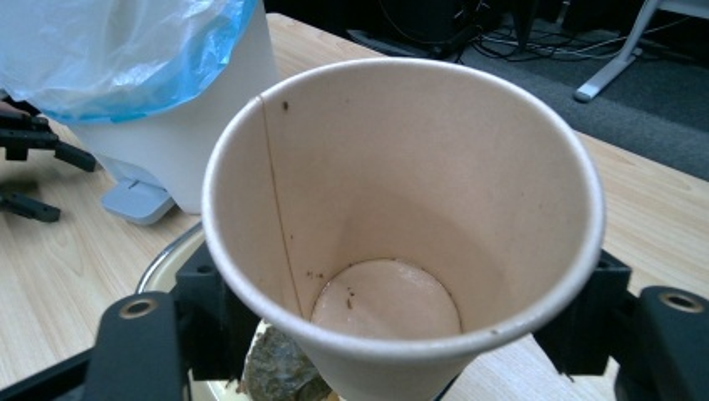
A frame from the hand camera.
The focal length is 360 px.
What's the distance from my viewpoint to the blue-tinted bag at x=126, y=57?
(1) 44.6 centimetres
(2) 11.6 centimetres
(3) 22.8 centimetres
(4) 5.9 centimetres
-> 3
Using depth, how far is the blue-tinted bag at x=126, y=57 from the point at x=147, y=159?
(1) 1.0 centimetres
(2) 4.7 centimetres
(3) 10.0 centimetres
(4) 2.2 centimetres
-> 3
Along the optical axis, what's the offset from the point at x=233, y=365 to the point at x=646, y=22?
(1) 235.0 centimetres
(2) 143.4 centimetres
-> 2
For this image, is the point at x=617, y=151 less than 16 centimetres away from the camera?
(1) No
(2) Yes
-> 1
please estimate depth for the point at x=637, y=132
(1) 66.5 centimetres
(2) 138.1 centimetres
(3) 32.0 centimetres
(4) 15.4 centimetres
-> 2
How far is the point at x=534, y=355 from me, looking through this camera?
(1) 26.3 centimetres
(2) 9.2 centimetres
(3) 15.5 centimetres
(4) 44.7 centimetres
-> 1
